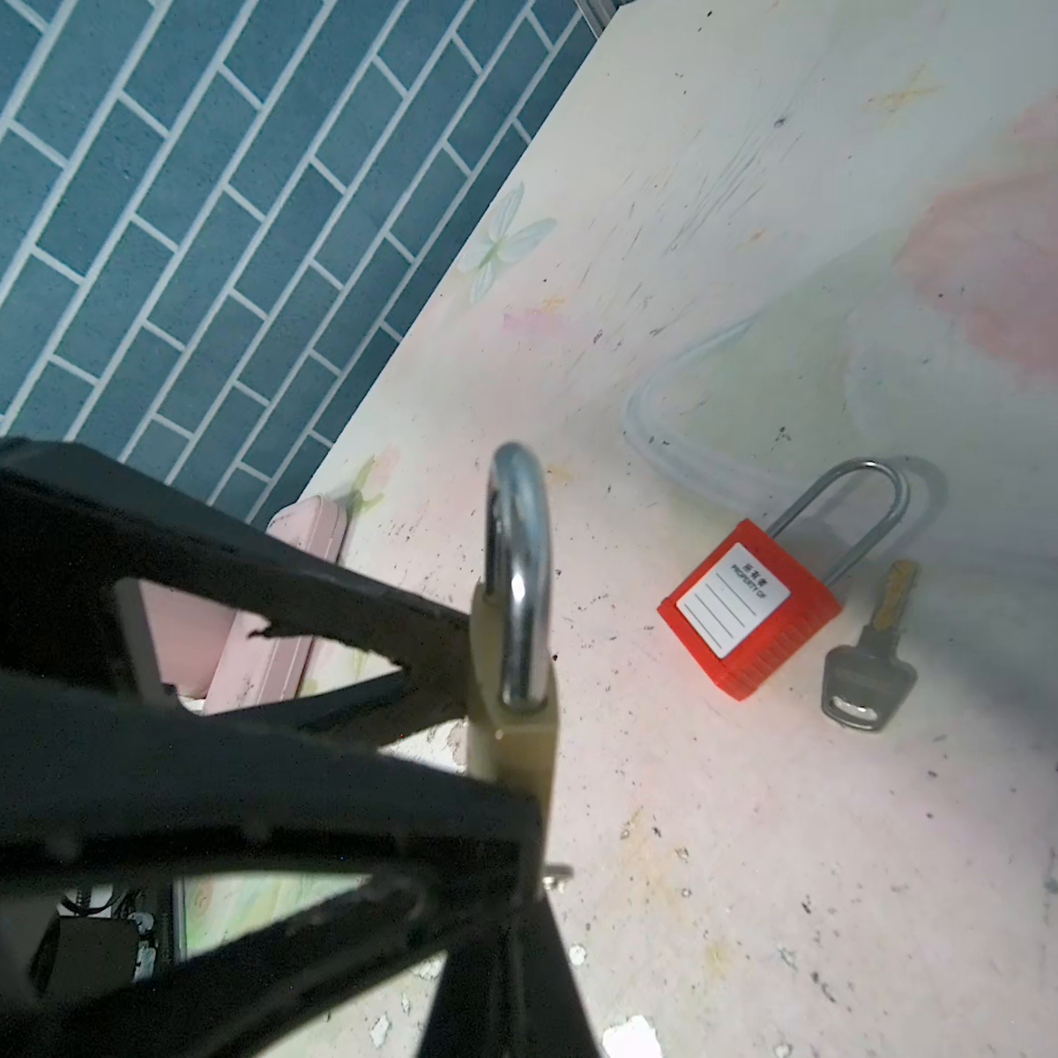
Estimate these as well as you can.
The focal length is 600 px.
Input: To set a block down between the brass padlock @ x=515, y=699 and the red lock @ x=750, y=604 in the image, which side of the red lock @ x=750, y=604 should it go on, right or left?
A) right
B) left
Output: B)
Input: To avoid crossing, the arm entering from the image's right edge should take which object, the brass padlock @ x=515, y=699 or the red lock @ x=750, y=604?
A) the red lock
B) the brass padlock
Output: A)
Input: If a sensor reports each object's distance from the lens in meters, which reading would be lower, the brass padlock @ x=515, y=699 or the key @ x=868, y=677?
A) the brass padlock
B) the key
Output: A)
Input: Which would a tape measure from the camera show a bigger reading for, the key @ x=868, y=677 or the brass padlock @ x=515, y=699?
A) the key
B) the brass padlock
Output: A)
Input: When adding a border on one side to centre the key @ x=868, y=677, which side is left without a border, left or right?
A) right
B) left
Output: B)
